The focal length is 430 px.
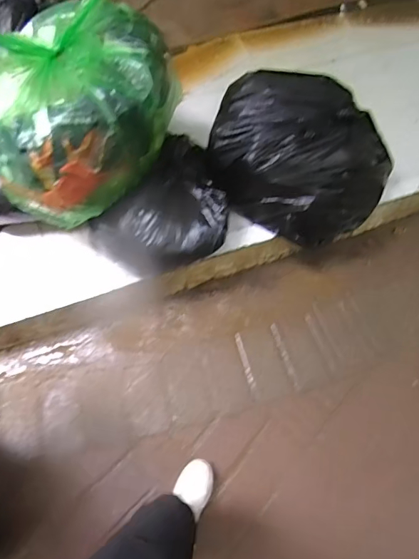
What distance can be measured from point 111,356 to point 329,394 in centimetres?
63.7

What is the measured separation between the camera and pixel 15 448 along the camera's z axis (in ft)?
3.865

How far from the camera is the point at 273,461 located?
1.194 m

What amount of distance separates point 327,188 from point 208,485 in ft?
2.683

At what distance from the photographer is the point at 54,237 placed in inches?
51.70

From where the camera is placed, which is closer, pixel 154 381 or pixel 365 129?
pixel 365 129

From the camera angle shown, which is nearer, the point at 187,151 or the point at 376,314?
the point at 187,151

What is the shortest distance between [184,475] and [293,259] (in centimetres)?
73.2

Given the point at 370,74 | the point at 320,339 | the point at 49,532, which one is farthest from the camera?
the point at 370,74

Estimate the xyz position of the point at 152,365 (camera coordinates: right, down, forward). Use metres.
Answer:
(-0.168, 0.251, 1.270)

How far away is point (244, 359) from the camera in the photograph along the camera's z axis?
4.193ft

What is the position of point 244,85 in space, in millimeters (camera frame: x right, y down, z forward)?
(93, -520, 1168)

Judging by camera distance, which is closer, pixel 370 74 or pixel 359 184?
pixel 359 184

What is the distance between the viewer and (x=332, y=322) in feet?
4.341

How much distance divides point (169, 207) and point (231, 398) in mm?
565

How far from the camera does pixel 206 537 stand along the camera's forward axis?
1110 mm

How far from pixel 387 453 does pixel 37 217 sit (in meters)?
1.148

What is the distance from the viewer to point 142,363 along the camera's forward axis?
127.0 cm

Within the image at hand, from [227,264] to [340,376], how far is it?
0.457 m

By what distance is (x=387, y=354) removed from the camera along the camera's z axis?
4.121 ft

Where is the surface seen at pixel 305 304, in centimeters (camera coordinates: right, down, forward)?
(29.9, 7.9, 135.5)

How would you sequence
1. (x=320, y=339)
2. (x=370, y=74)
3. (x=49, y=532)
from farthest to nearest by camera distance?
(x=370, y=74) → (x=320, y=339) → (x=49, y=532)

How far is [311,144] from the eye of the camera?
110.0 centimetres
